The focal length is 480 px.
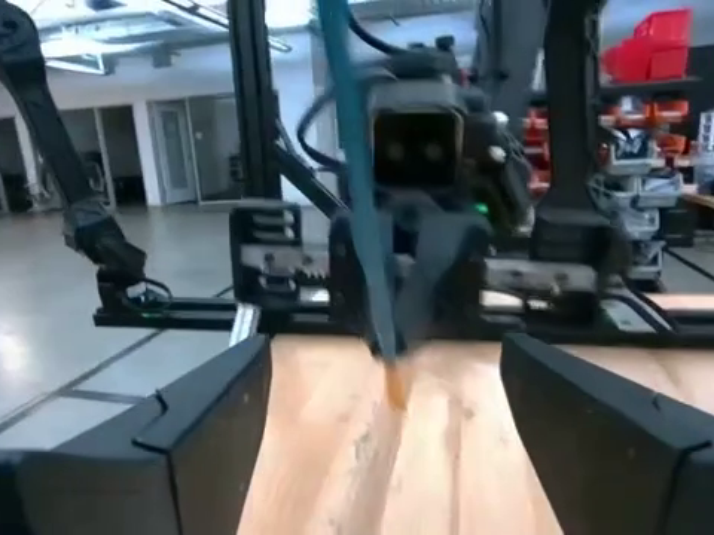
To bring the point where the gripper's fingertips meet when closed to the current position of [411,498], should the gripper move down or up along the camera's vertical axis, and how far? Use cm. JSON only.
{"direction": "down", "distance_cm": 13.7}

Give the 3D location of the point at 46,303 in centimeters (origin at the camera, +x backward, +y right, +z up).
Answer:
(-372.8, -248.8, -29.2)

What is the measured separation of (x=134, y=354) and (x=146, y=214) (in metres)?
3.052

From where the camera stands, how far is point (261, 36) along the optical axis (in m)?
0.537

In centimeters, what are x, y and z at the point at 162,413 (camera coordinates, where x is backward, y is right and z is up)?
(-6.6, -2.7, -2.0)

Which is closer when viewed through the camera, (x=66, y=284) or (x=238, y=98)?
(x=238, y=98)

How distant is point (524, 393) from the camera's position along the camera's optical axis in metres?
0.096

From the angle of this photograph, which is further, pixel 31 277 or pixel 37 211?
pixel 37 211

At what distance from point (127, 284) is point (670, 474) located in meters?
0.708

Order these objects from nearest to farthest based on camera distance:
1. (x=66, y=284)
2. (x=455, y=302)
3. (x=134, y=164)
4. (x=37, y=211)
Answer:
(x=455, y=302) → (x=66, y=284) → (x=134, y=164) → (x=37, y=211)

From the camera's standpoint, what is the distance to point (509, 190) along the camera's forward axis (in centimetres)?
33.7

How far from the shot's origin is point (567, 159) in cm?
49.2

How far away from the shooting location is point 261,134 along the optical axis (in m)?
0.557

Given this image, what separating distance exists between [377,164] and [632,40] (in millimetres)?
2134

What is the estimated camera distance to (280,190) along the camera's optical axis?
0.577m

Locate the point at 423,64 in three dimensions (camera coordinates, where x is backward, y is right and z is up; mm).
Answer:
(-275, 37, 116)

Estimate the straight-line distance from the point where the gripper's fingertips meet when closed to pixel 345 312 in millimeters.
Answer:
122

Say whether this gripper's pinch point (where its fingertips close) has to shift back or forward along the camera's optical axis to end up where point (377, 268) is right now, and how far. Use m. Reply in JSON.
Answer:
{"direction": "forward", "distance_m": 0.071}

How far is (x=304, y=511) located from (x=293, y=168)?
37.8cm

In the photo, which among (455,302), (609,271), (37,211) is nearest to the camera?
(455,302)

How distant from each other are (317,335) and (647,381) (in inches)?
14.08

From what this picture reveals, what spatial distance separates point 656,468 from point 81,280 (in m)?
5.009

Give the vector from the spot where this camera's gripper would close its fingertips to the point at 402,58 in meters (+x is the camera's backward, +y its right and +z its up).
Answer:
(-0.167, 0.019, 0.139)

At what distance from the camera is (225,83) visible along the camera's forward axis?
17.129ft

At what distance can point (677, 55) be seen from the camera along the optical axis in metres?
1.824

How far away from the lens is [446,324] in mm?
221
